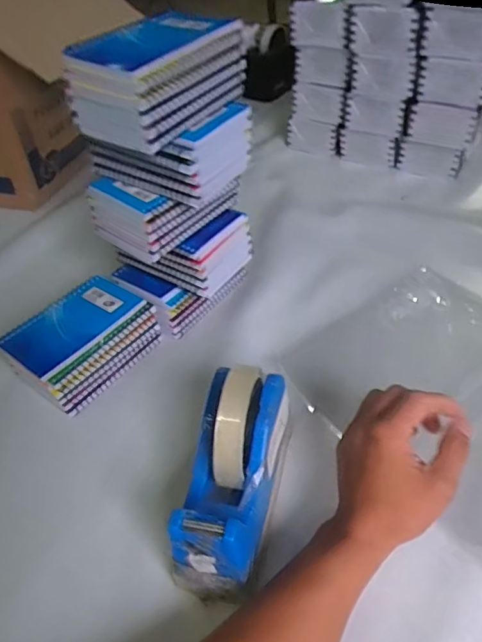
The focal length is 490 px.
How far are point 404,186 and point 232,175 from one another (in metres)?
0.40

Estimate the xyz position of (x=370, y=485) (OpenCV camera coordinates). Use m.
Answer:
(0.087, 0.111, 0.325)

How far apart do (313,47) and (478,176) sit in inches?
12.89

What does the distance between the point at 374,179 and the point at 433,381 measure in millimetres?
417

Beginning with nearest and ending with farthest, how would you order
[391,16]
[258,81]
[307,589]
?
1. [307,589]
2. [391,16]
3. [258,81]

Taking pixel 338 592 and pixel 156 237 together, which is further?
pixel 156 237

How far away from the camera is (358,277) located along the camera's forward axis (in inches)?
24.63

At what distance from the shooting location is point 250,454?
1.183 ft

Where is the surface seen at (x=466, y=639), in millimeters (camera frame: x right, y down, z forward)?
(150, 211, 321)

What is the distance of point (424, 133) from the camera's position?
71.5 cm

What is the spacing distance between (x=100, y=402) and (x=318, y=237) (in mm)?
372

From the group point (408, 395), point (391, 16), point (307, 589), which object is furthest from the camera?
point (391, 16)

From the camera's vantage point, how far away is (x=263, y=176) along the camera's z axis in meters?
0.80

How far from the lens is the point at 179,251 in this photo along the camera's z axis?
478 millimetres

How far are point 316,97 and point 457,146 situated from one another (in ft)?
0.78

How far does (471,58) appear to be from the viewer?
2.075 feet

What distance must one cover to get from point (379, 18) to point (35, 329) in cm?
59.7

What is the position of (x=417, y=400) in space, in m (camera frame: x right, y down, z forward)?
(0.127, 0.057, 0.349)

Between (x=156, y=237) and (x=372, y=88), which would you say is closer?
(x=156, y=237)

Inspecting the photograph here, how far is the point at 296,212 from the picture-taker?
2.379ft

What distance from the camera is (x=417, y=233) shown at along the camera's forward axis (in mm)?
678

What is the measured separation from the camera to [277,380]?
400mm

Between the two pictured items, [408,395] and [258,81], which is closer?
[408,395]
